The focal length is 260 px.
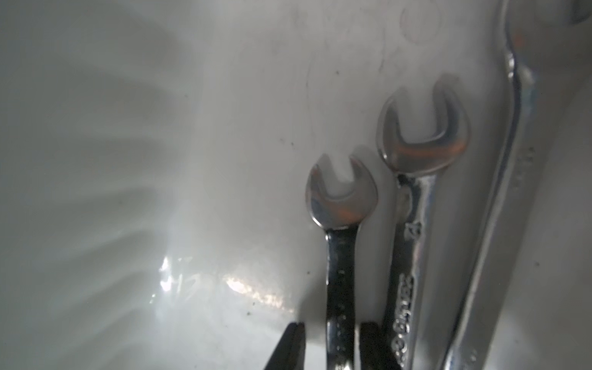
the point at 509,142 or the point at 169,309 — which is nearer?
the point at 509,142

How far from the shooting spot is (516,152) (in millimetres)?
71

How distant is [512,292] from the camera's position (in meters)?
0.078

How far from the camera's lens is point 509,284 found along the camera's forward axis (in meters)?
0.078

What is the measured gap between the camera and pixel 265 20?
3.17 inches

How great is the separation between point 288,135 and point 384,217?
4.2 centimetres

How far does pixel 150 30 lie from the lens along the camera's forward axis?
81 millimetres

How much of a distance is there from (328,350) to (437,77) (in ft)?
0.303

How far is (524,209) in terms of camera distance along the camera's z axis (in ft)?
0.240

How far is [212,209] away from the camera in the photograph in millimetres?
94

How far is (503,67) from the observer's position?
2.83 inches

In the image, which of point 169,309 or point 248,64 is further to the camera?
point 169,309

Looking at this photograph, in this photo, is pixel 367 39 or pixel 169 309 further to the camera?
pixel 169 309

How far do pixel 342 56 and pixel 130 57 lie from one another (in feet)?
0.205

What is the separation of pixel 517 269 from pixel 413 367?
0.159 feet

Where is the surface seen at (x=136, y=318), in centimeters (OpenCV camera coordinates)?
(-6.0, 4.7, 10.1)

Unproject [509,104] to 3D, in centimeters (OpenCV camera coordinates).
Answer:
(6.3, -2.2, 7.2)
